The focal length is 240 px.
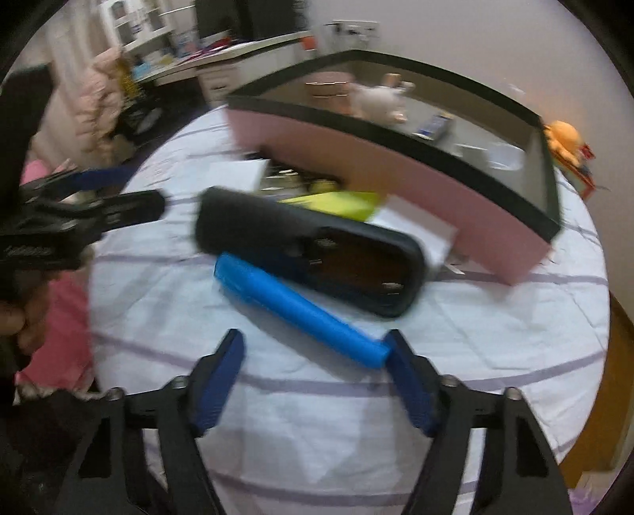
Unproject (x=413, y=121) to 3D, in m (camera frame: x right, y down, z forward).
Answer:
(0.111, -0.165, 0.215)

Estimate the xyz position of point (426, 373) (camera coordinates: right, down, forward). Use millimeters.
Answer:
(43, 38, 80)

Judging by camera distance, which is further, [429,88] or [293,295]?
[429,88]

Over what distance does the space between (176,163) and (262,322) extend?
20.9 centimetres

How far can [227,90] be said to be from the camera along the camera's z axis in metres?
0.839

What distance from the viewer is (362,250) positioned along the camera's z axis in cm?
12.2

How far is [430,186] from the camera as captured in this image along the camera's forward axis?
0.126 meters

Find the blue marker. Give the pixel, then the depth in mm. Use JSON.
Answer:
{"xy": [301, 309], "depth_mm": 113}

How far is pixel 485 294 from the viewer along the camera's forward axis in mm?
121

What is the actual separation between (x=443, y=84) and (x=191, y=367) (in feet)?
1.298

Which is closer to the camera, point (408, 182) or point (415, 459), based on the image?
point (415, 459)

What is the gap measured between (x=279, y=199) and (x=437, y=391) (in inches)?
6.22

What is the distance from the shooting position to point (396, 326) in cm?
12.1

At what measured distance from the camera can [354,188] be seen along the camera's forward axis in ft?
0.561

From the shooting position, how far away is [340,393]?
0.349 ft

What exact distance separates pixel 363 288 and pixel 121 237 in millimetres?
215

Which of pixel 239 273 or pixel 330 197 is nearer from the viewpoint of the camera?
pixel 239 273

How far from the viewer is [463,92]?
20.5cm
